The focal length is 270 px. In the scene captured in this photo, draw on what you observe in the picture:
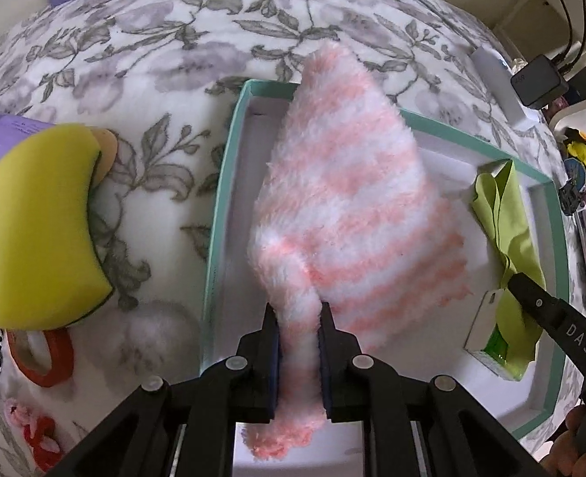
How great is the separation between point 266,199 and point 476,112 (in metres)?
0.247

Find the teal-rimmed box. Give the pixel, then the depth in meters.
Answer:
[223,186], 0.121 meters

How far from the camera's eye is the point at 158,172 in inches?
5.67

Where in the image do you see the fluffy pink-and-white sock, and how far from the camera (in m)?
[351, 203], 0.111 m

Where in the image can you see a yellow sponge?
[42,230]

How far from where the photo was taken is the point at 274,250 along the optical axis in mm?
105

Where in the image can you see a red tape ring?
(44, 358)

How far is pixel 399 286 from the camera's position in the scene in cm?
12.3

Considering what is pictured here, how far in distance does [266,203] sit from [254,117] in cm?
7.7

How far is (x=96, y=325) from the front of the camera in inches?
4.70

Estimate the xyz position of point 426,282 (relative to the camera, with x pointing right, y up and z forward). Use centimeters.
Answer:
(7.1, -2.3, 13.2)

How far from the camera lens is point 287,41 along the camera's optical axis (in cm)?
18.3

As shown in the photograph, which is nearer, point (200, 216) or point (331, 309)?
point (331, 309)

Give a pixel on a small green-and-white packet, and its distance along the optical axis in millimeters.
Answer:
(495,336), 128 millimeters

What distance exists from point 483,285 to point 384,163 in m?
0.129

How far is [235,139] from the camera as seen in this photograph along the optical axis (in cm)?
12.8

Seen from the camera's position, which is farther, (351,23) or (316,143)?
(351,23)

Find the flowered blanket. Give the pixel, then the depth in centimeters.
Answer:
(139,48), 16.1 centimeters

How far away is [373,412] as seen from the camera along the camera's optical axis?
0.054 m

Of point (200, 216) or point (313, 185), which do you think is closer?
point (313, 185)

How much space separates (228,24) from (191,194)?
167 millimetres

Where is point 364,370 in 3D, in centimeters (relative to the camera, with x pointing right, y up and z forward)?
(2.1, -3.8, 7.1)

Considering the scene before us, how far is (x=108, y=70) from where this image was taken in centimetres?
15.3
